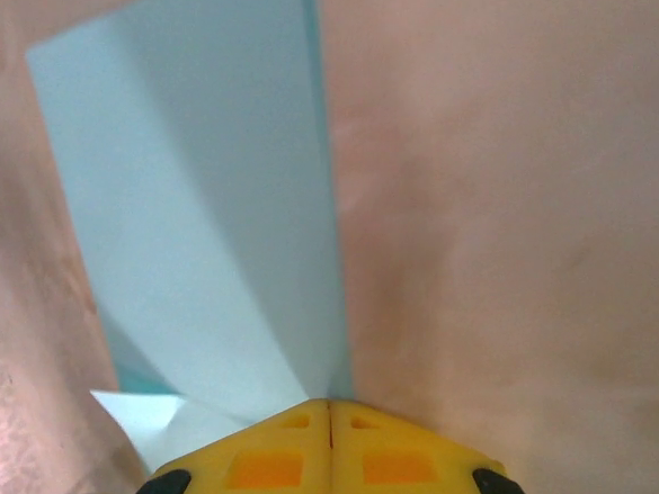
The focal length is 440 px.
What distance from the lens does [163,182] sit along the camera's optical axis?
0.109m

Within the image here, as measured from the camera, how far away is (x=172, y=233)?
0.367 ft

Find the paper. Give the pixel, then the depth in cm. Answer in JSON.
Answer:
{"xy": [190, 206], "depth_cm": 10.5}

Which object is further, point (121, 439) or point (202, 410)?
point (121, 439)

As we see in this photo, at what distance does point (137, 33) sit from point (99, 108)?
28mm

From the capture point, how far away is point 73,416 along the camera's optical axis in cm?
19.8

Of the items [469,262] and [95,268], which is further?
[95,268]

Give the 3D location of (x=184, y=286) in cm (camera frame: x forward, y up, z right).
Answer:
(11.5, -1.0, -3.8)

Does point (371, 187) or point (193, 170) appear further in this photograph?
point (193, 170)

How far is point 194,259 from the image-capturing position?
10.9 cm

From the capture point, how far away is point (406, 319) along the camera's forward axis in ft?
0.251

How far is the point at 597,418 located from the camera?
61 mm

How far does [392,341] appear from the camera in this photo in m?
0.079

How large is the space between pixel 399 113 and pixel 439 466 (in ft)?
0.174

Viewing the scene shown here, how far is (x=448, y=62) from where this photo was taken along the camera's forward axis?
0.202ft

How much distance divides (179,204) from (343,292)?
0.162 ft

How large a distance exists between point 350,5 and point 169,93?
0.050 m

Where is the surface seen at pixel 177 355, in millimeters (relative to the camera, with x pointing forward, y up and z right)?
(127, -31, -44)
